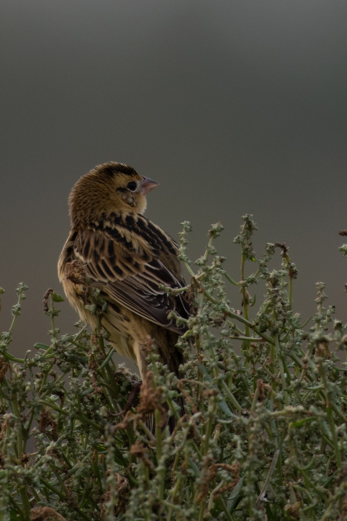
**To pick up the bird at pixel x=123, y=266, how wide is it across? A rough figure will do.**
I'd estimate 6 cm.

**Checking: how far is the bird at pixel x=123, y=266 from my camera right now? A rough figure will do.**
It's about 46 cm away.

